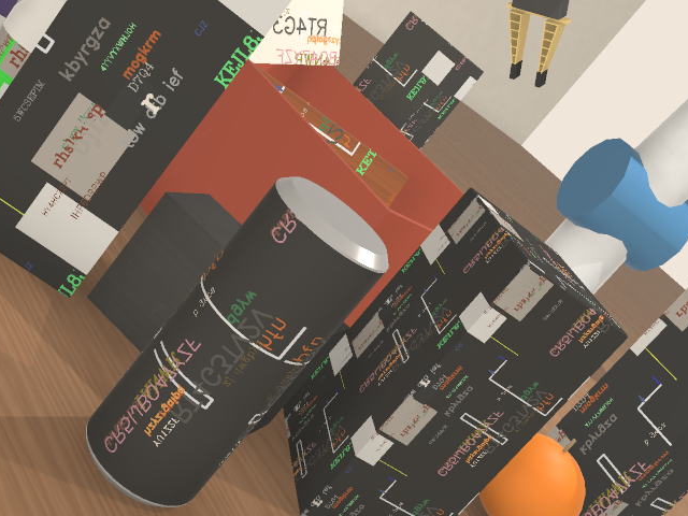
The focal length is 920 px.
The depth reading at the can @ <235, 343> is 33 centimetres.
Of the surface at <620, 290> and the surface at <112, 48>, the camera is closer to the surface at <112, 48>.
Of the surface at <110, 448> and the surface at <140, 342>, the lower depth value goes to the surface at <110, 448>.
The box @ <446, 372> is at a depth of 41 centimetres.
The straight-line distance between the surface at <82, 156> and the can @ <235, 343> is 15 centimetres.
